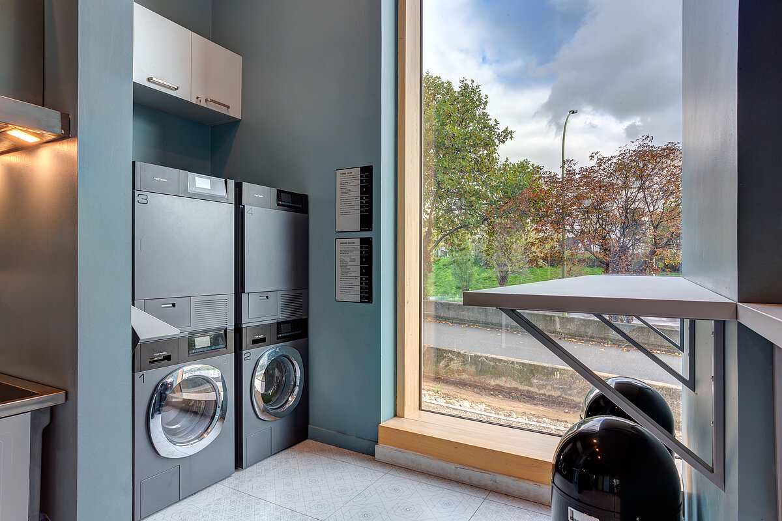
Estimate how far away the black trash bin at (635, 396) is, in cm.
153.0
